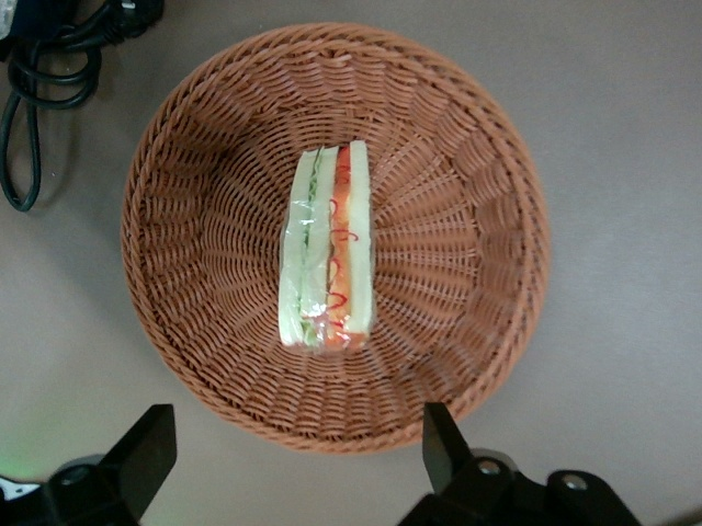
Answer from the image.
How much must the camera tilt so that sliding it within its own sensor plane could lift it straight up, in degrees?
74°
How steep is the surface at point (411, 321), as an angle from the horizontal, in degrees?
6°
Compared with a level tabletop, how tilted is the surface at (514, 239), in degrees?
59°
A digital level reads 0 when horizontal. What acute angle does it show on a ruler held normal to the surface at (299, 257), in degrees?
46°
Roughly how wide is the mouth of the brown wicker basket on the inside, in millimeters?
271 mm
